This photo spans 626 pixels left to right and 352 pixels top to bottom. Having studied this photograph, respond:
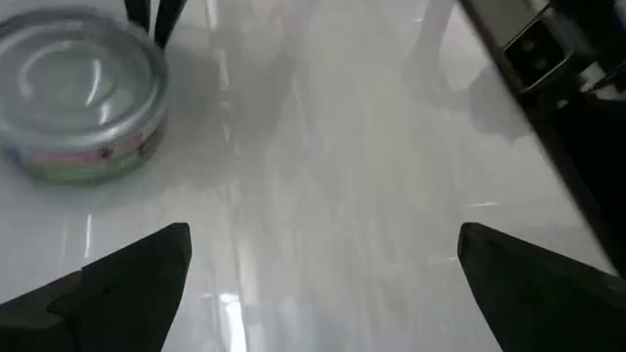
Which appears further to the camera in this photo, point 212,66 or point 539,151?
point 539,151

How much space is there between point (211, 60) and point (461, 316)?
0.21m

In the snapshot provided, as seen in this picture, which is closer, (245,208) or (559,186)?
(245,208)

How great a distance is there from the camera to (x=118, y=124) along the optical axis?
16.3 cm

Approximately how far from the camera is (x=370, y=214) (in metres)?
0.22

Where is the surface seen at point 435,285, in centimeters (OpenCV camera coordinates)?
(6.6, 6.0, 21.0)

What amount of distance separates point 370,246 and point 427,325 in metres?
0.05

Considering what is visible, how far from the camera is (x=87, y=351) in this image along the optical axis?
0.06 metres

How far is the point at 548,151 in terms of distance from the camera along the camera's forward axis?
0.29 m

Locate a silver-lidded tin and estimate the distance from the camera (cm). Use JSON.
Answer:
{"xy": [64, 97], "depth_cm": 16.2}

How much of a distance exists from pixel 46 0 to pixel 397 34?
249 millimetres

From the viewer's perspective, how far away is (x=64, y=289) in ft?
0.21

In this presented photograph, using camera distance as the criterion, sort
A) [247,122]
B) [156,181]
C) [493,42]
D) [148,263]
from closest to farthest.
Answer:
[148,263], [156,181], [247,122], [493,42]

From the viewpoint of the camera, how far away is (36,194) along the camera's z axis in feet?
0.55

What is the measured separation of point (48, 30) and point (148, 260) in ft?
0.50

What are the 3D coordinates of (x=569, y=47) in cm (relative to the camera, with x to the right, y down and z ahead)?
(18.0, -9.1, 27.5)

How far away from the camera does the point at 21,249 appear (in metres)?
0.15

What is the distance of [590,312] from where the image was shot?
69 millimetres
